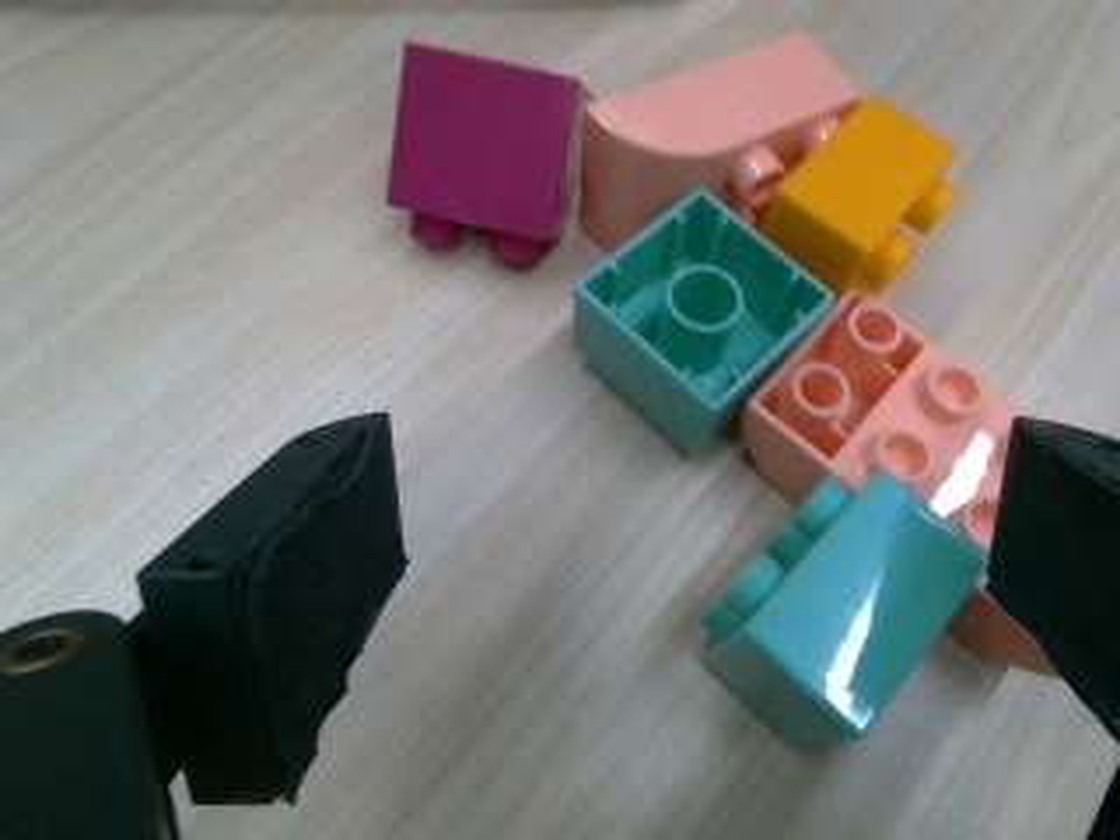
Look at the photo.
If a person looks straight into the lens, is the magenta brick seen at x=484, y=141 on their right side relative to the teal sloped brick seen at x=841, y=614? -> Yes
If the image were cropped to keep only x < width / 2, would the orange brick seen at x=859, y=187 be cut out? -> Yes
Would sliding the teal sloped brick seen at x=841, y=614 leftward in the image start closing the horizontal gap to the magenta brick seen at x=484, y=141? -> Yes
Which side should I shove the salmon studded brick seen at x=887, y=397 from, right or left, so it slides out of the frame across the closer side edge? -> Left
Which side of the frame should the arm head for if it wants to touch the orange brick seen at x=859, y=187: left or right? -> Right
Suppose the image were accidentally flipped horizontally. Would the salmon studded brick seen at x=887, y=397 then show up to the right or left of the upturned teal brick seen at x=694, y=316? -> Left
